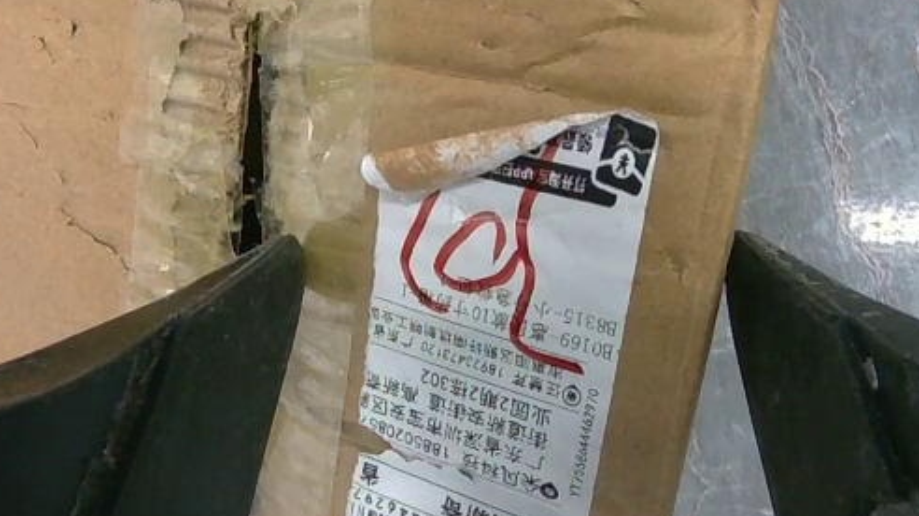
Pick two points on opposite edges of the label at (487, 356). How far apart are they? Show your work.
Physical size ~ 4.8 cm
Endpoints: (369, 344), (614, 370)
Size in pixels = sqrt((614 - 369)**2 + (370 - 344)**2) = 246 px
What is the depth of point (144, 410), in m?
0.087
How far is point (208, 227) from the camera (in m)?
0.148
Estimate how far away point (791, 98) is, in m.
0.286
